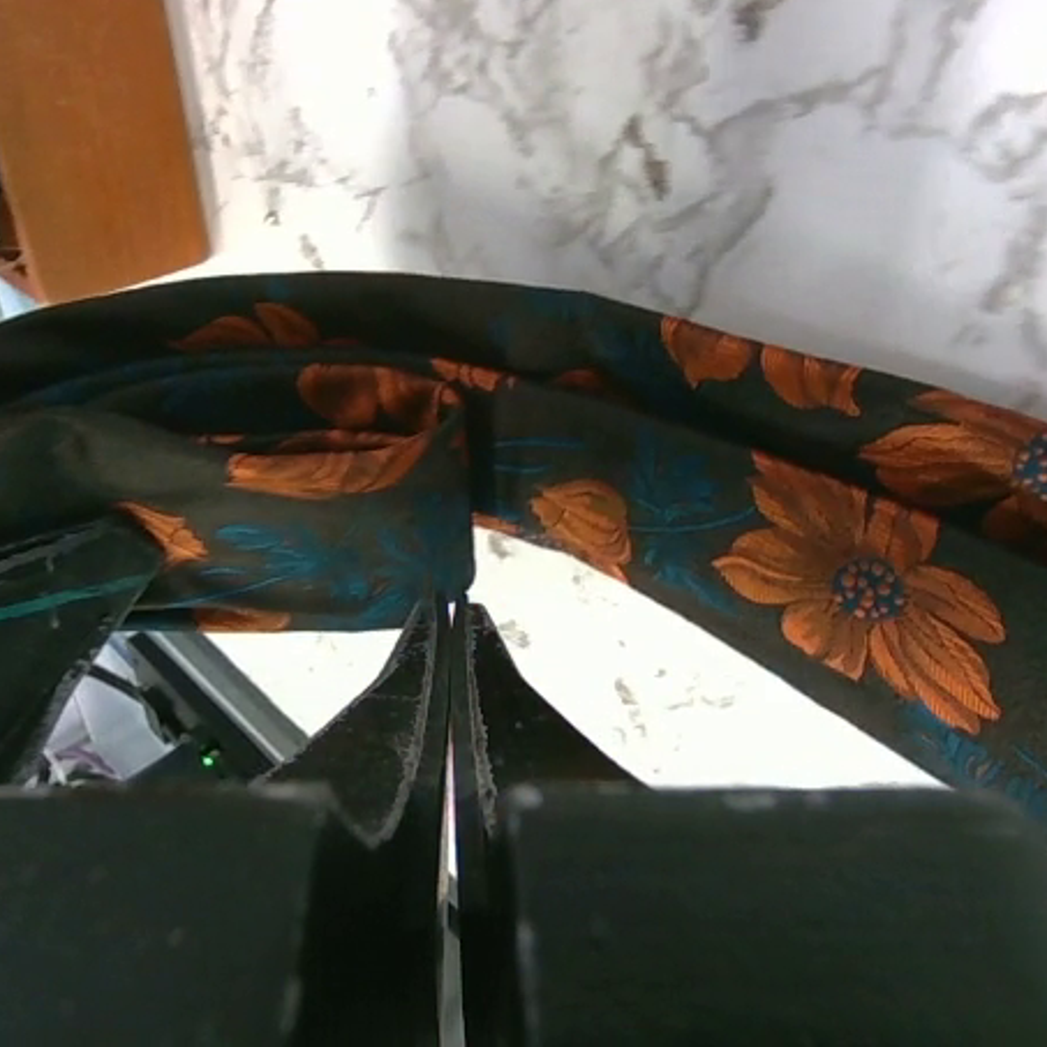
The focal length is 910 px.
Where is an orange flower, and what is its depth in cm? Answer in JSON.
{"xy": [842, 555], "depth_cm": 12.4}
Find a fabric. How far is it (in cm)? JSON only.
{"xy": [974, 578], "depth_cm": 11.2}
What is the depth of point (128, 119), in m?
0.222
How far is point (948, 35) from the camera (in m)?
0.103
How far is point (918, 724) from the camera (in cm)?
12.4
